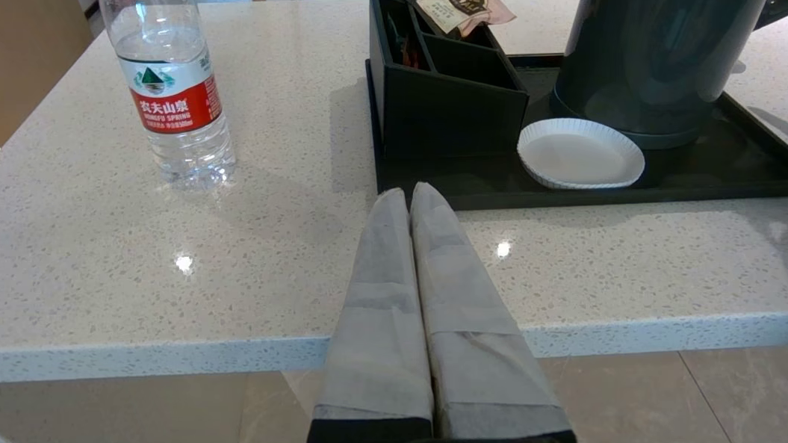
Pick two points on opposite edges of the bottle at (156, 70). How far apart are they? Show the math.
Real size ~ 6.0 cm
Edges: (125, 79), (209, 56)
Size in the image = sqrt((209 - 125)**2 + (79 - 56)**2) = 87 px
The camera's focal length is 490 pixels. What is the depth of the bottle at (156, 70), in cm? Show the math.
Depth = focal length * real size / size in the image = 490 * 6.0 / 87 = 33.8 cm
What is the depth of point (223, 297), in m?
0.331
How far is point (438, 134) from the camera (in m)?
0.409
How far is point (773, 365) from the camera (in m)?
1.222
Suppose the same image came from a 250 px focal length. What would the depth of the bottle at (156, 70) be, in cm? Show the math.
Depth = focal length * real size / size in the image = 250 * 6.0 / 87 = 17.2 cm
